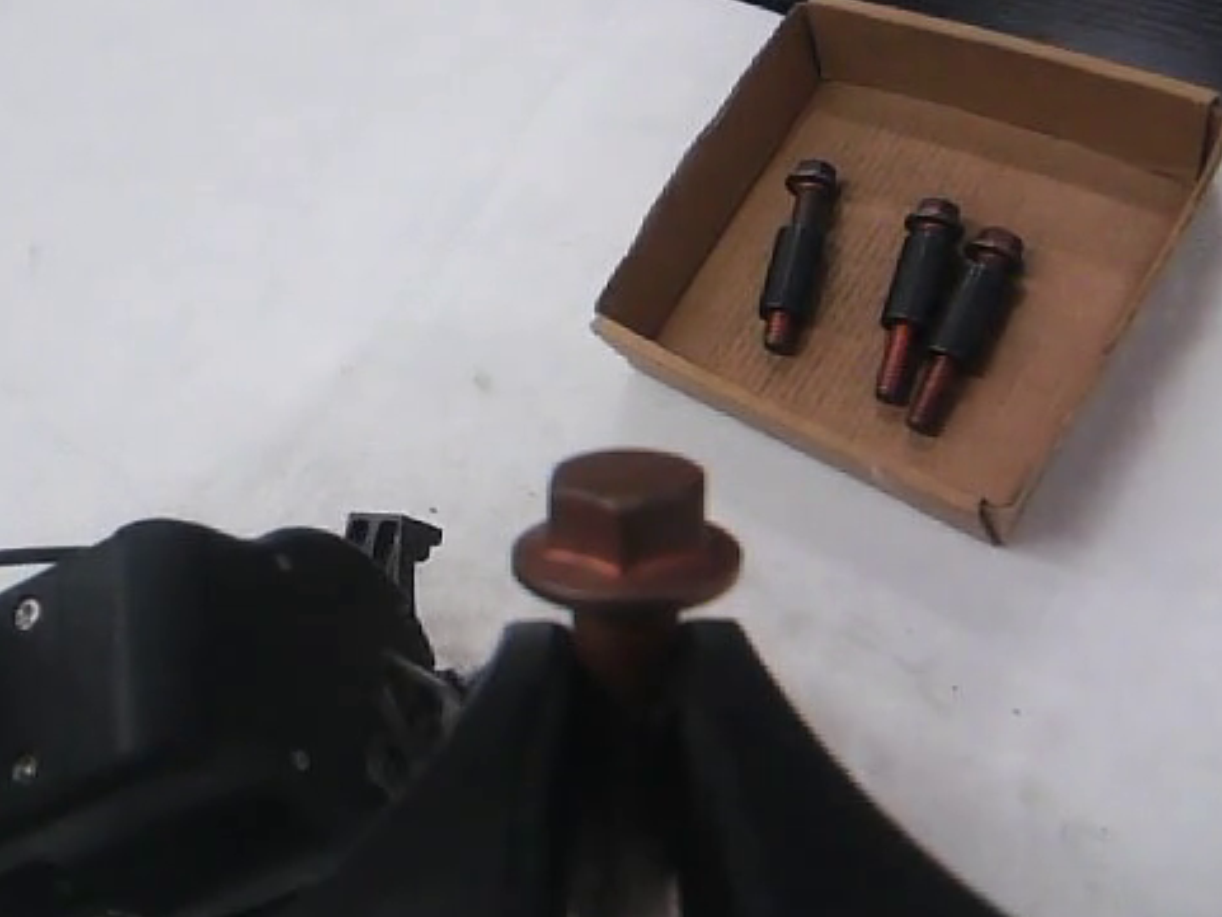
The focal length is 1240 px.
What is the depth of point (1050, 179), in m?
0.437
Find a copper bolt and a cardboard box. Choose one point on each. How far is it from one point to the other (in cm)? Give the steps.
Copper bolt: pixel (623, 539), depth ≈ 10.3 cm
Cardboard box: pixel (1045, 334), depth ≈ 41.4 cm
Gap across the image ≈ 14.2 cm
Depth gap = 41.4 - 10.3 = 31.1 cm
Total distance = sqrt(gap across the image^2 + depth gap^2) = sqrt(14.2^2 + 31.1^2) = 34.2 cm
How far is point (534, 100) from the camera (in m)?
0.543
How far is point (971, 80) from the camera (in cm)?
44.5
